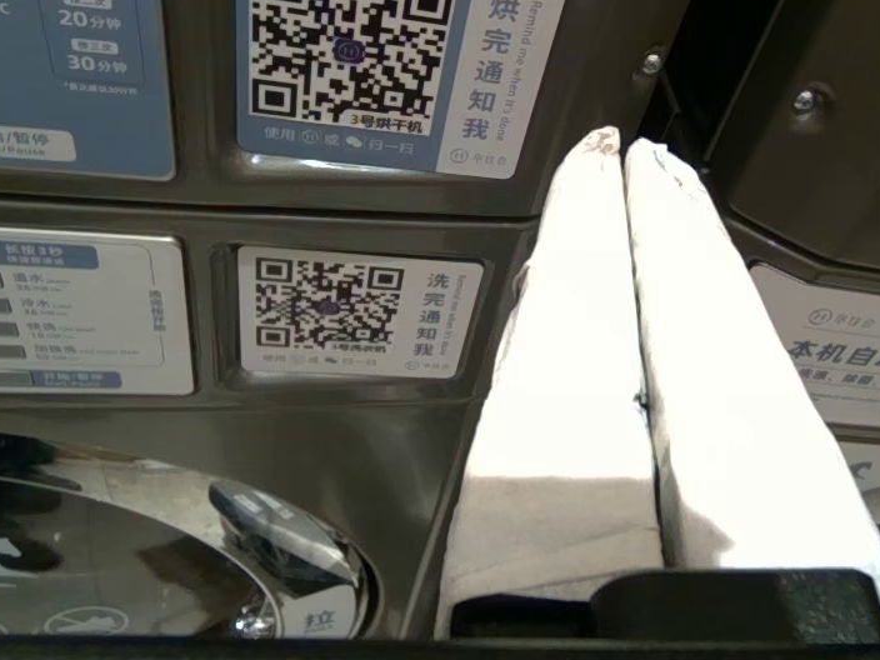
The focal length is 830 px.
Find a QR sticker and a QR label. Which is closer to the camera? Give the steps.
QR sticker: pixel (349, 20), depth ≈ 25.7 cm
QR label: pixel (349, 314), depth ≈ 36.1 cm
Depths: 25.7 < 36.1
Closer to the camera: QR sticker
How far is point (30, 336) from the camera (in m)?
0.334
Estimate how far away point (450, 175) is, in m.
0.309
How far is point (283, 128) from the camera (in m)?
0.284
